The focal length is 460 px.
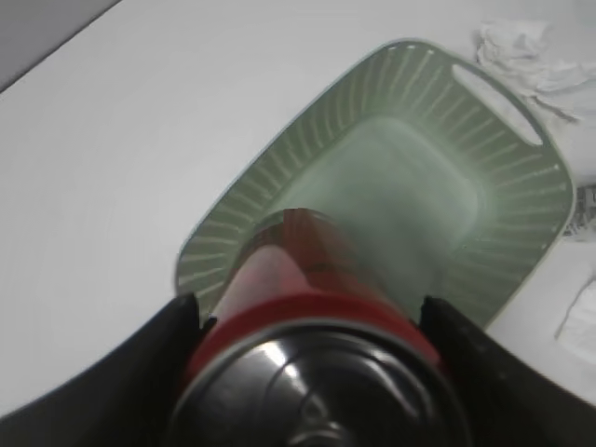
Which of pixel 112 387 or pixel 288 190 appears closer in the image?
pixel 112 387

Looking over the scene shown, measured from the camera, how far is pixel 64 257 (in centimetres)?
34.1

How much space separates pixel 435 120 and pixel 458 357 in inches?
10.35

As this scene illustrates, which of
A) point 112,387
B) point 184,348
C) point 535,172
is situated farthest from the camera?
point 535,172

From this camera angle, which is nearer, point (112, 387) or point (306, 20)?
point (112, 387)

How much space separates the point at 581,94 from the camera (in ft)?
1.12

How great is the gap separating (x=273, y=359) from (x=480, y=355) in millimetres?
40

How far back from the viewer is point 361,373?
7.9 centimetres

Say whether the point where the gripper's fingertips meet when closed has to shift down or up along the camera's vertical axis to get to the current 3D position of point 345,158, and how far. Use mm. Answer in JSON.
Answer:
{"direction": "up", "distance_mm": 72}

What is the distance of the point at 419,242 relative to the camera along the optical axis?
34.2 centimetres

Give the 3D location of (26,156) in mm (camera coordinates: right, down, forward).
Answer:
(-206, -41, 347)

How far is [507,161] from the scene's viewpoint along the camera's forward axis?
0.32 meters

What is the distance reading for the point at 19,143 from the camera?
34.8 cm

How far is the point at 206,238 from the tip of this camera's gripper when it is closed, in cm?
19.0

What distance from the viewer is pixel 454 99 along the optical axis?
0.31m

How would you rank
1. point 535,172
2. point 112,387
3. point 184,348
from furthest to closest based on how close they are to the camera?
point 535,172
point 184,348
point 112,387

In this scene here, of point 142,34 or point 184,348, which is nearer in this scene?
point 184,348

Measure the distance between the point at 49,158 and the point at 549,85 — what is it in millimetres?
376

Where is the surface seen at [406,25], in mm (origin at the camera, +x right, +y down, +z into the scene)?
(80, -141, 350)

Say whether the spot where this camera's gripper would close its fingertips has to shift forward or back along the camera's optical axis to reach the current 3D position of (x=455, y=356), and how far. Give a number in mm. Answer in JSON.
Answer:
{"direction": "back", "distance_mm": 26}

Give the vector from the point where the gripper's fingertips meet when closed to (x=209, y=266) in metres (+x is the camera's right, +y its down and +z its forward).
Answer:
(-0.063, 0.005, 0.185)

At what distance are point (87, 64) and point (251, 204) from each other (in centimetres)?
17.1

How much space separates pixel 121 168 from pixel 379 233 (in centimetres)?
20.0

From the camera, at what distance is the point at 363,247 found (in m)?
0.34

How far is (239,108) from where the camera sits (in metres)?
0.35

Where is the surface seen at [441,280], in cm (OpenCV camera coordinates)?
(10.3, 5.1, 33.5)

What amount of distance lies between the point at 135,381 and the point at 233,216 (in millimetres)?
233
